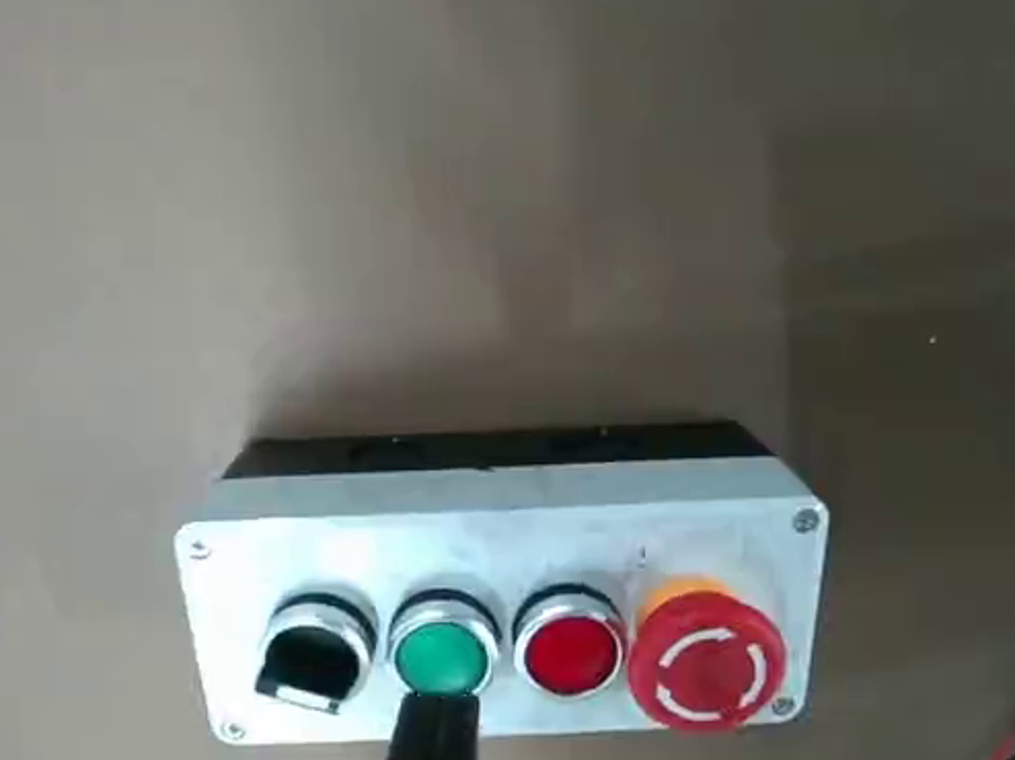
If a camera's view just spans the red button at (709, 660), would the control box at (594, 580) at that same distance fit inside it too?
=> No.
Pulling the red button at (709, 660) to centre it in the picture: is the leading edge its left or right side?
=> Left.
